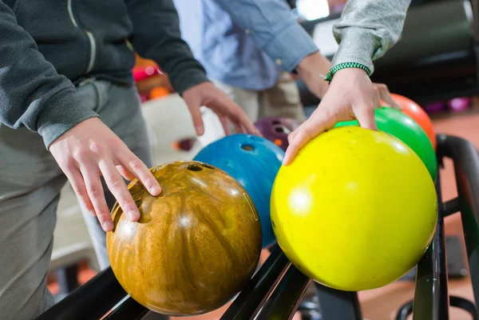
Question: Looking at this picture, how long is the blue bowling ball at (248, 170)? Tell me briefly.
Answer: 196 mm.

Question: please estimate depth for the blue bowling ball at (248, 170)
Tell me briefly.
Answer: Estimated at 1135 mm.

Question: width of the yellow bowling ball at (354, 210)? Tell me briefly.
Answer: Looks like 216 mm.

